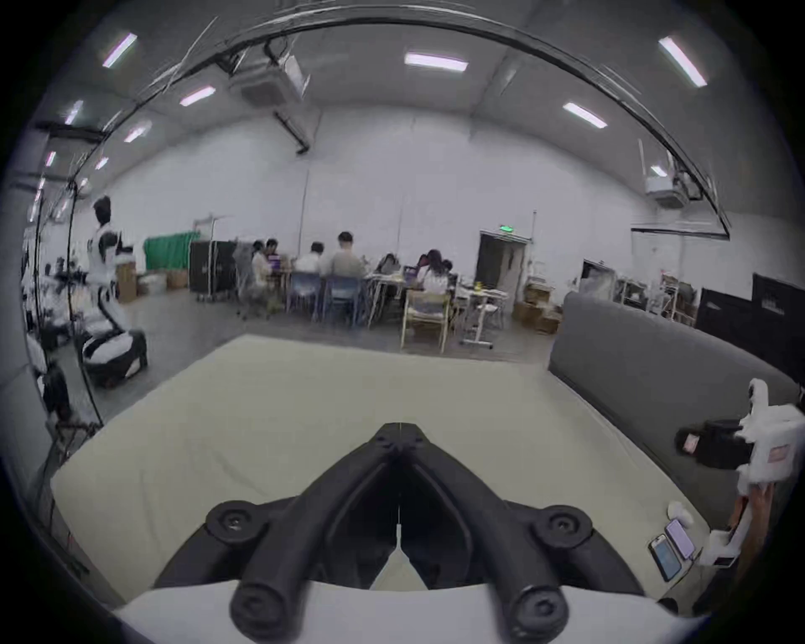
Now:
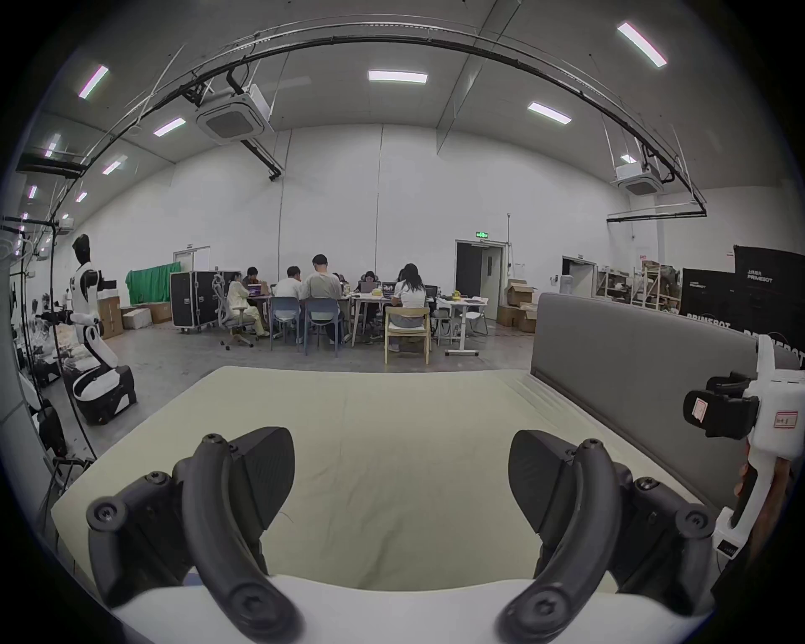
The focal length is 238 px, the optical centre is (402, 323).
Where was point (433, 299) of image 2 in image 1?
[453, 288]
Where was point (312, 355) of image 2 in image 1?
[329, 332]
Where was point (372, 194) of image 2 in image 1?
[399, 177]
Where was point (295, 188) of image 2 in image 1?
[322, 165]
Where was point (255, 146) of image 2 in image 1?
[286, 120]
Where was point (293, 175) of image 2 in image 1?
[321, 151]
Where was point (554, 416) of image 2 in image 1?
[569, 413]
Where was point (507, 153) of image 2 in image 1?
[538, 150]
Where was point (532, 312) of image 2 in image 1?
[548, 311]
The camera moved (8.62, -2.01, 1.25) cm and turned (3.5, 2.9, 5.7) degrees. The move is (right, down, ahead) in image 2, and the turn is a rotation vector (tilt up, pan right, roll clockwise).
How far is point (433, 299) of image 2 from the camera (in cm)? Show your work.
Same point in image 1: (453, 288)
Lens distortion: small
Without the rotation = (453, 288) rotated by (-3.5, -2.9, -5.7) degrees = (437, 299)
Disparity in x = 437 − 433 = 4 px, too small to triangulate
Depth by eye ≈ 366.3 cm
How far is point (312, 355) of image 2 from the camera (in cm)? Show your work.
Same point in image 1: (329, 332)
Lens distortion: small
Without the rotation = (329, 332) rotated by (-3.5, -2.9, -5.7) degrees = (317, 355)
Disparity in x = 317 − 312 = 5 px, too small to triangulate
Depth by eye ≈ 310.9 cm
